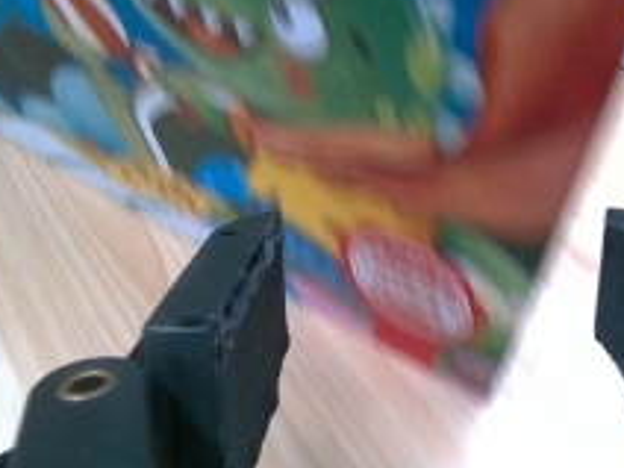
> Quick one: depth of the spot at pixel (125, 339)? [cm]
17
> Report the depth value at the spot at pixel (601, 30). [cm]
8
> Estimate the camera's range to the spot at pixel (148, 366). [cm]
7
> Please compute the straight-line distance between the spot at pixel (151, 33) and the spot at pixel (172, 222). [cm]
7
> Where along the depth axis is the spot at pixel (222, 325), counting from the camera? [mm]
68
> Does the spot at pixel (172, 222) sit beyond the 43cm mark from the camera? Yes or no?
no
